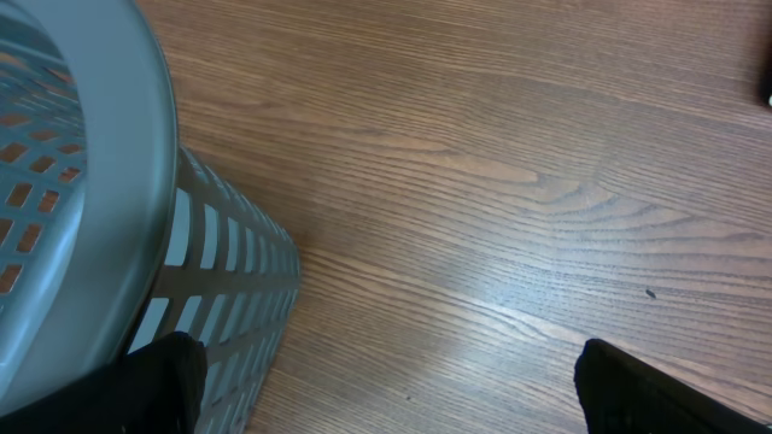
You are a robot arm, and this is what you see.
Query: In the wrist camera's image, what's the vertical gap between the grey basket @ (129, 229) and the gripper's pointing direction, in millimetres? Use signs: + is up.
Result: 35
Query: Would a move to the left bring the gripper in line with the grey basket @ (129, 229)? Reply YES or NO.
Result: YES
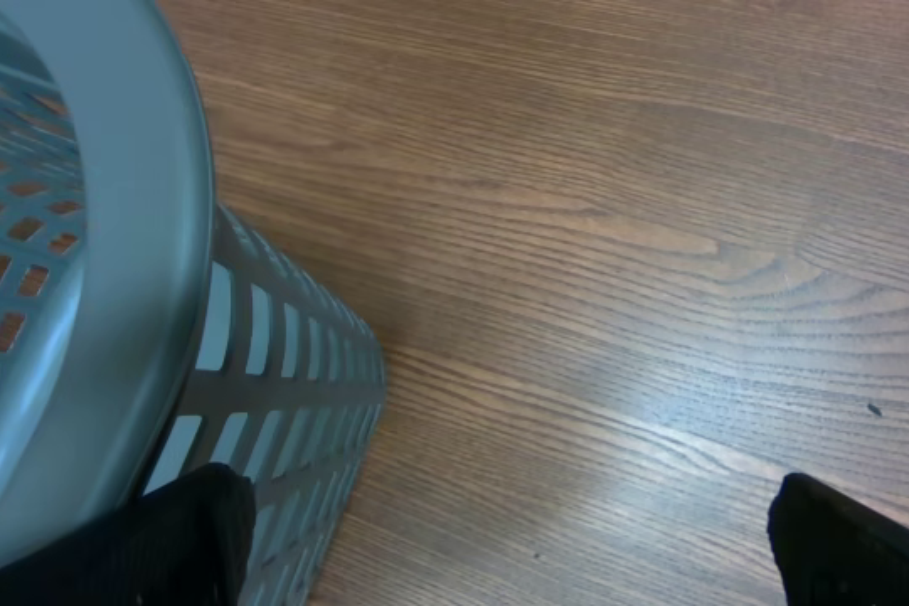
Query: In the wrist camera's image, what's the vertical gap between the grey basket @ (170, 356) and the gripper's pointing direction, in millimetres? Count up as positive.
Result: 30
Query: Would a move to the left bring the gripper in line with the grey basket @ (170, 356)? Reply YES or NO.
Result: YES
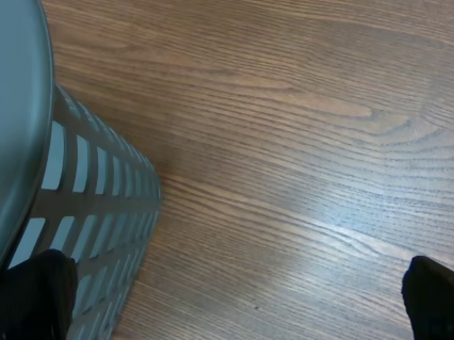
Query: In the wrist camera's image, what's the vertical gap between the grey basket @ (9, 157) and the gripper's pointing direction, in millimetres? Use signs: + is up.
Result: 36
Query: Would a move to the left bring the gripper in line with the grey basket @ (9, 157)? Reply YES or NO.
Result: YES
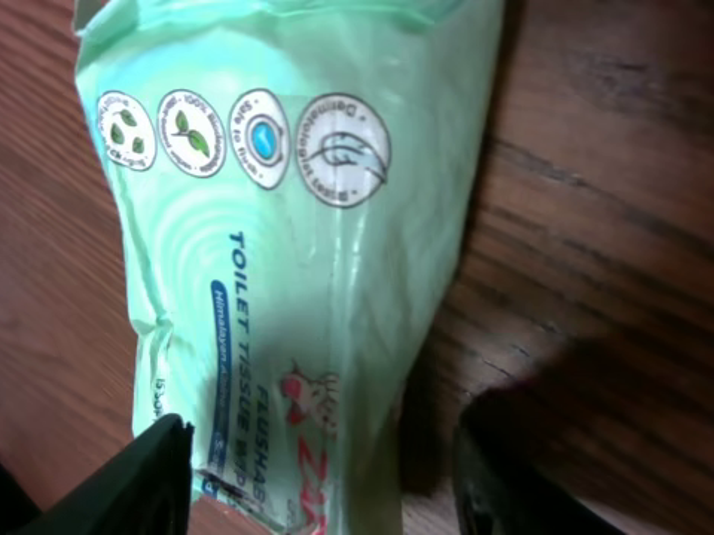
Query: In the wrist camera's image, what's the vertical gap between the teal packet @ (284, 112) and the gripper's pointing direction, in millimetres? Use signs: + is up.
Result: 63
